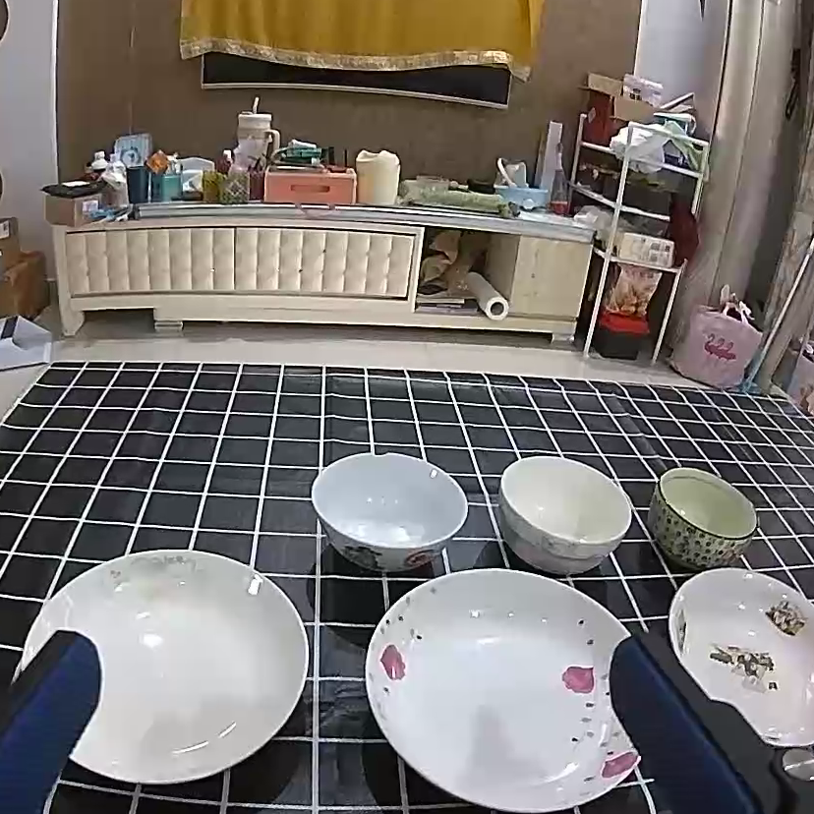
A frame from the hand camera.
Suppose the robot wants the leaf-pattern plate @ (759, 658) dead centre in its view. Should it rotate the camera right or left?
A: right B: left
A
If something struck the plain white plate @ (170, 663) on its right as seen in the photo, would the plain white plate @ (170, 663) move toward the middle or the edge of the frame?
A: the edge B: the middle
A
